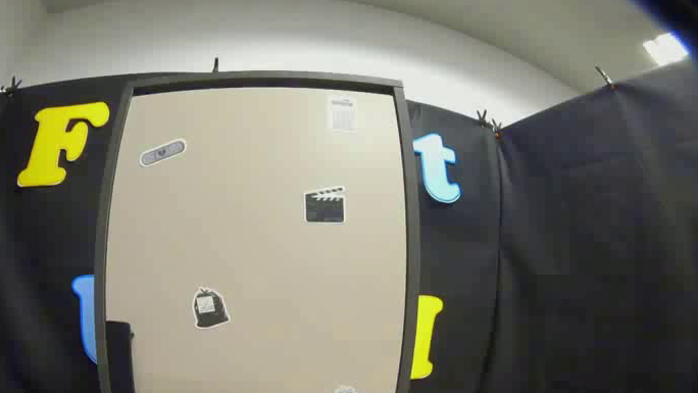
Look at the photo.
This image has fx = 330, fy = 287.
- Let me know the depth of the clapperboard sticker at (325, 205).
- 37.6cm
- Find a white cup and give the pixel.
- not visible
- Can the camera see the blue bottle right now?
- nope
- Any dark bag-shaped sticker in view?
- yep
